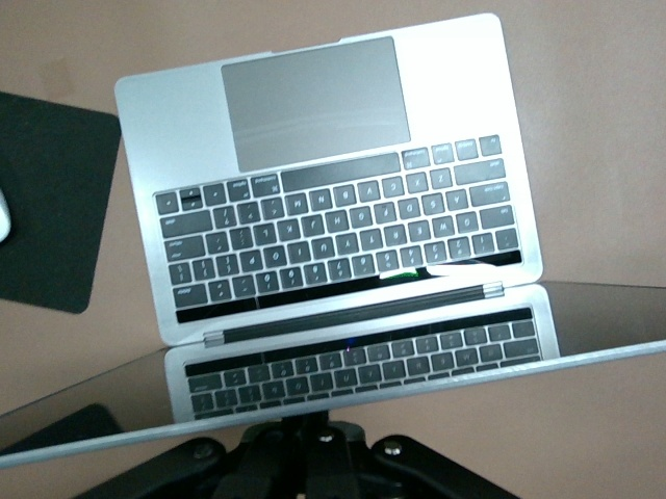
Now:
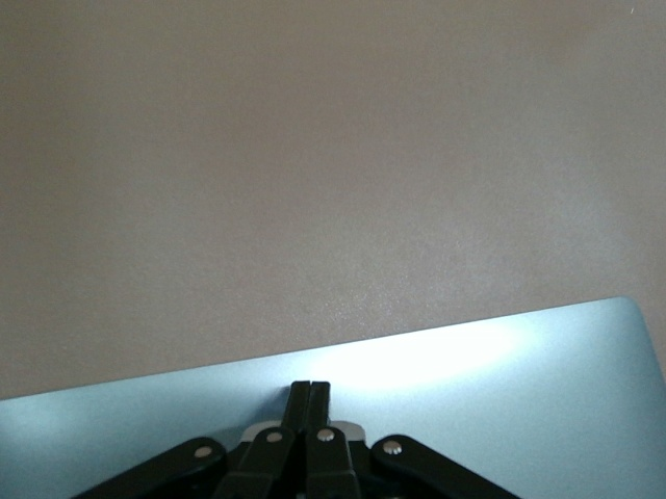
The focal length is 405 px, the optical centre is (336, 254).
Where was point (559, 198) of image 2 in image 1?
out of view
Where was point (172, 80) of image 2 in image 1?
out of view
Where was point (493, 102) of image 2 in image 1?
out of view
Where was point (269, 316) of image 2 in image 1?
[256, 35]
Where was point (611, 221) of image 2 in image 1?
out of view
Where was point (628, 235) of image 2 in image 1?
out of view
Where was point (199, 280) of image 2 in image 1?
[214, 16]
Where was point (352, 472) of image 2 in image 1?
on the gripper
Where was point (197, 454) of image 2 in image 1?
on the gripper
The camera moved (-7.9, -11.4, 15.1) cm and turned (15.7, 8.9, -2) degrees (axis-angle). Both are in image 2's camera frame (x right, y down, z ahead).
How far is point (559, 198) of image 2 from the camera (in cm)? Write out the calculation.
Same point in image 1: out of view, so can't triangulate
Depth ≈ 22.8 cm
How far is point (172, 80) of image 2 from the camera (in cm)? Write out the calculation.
Same point in image 1: out of view, so can't triangulate
Depth ≈ 21.0 cm
